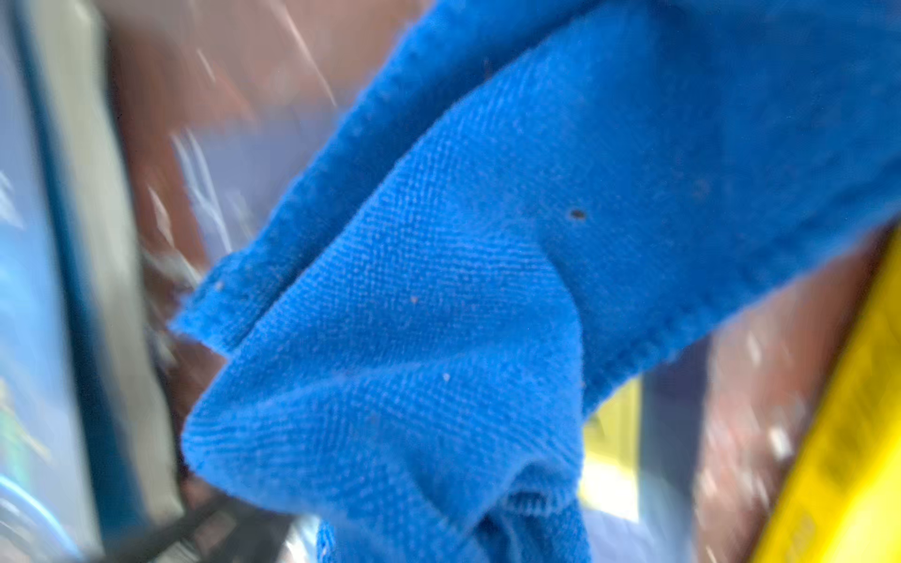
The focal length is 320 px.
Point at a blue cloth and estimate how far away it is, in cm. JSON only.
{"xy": [583, 171], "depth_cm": 6.7}
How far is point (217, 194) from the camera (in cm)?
9.4
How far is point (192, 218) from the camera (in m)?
0.098
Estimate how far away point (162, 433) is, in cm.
12.7
